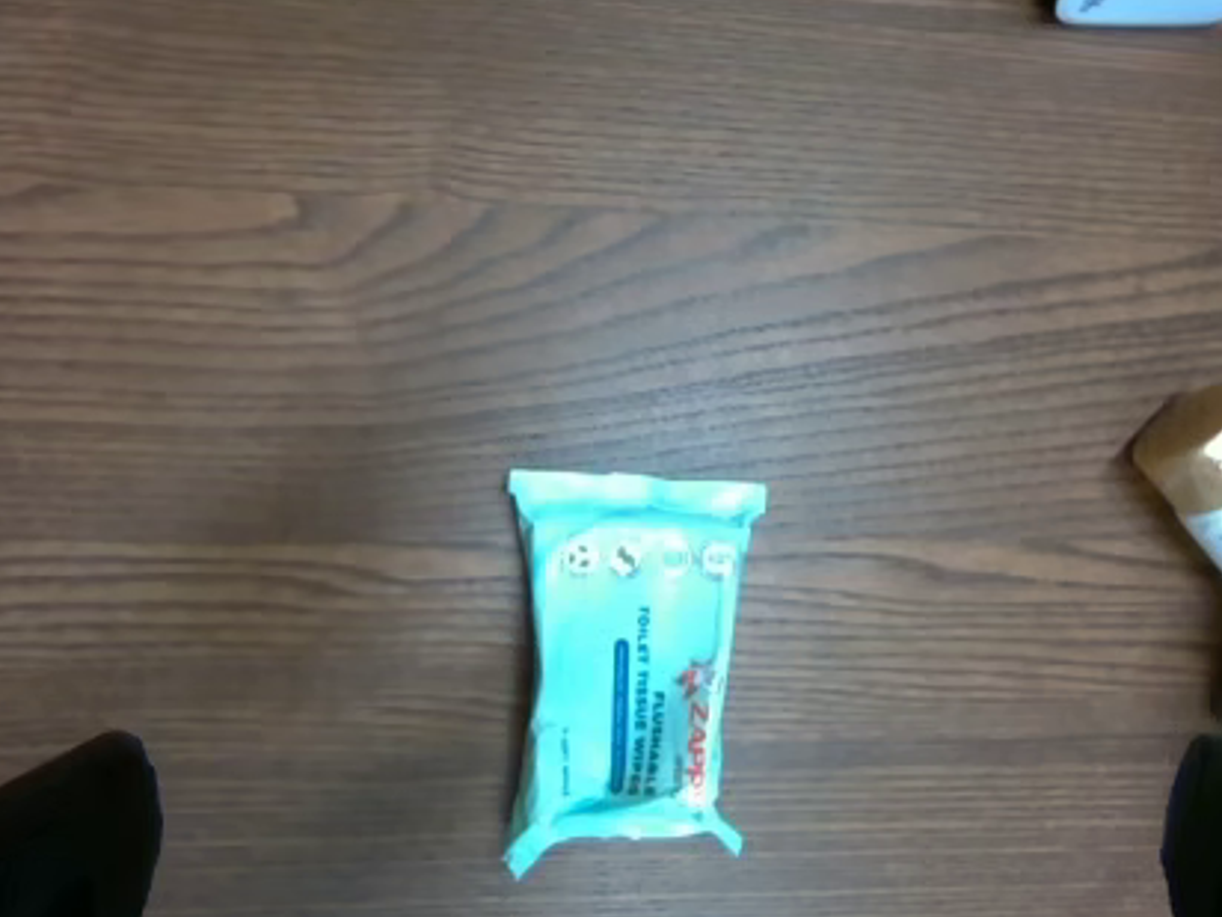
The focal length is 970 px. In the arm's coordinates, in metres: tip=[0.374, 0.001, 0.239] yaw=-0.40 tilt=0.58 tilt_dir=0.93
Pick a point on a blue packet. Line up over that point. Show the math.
Blue packet: pixel (630, 535)
Spot straight below the gripper: (537, 625)
Error right in the picture ≈ 0.030 m
Error up in the picture ≈ 0.029 m
Picture right, in the arm's axes = (cos(yaw), sin(yaw)) = (cos(-0.40), sin(-0.40)) = (0.921, -0.389)
Picture up, in the arm's axes = (-sin(yaw), cos(yaw)) = (0.389, 0.921)
Move = error right × picture right + error up × picture up = 0.030 × (0.921, -0.389) + 0.029 × (0.389, 0.921) = (0.039, 0.015) m
Goal = tip + move = (0.374, 0.001) + (0.039, 0.015) = (0.413, 0.016) m
Length of the move = √(0.039² + 0.015²) = 0.042 m
Lined up before moving (within 0.02 m)? 0.042 ≥ 0.02, so no
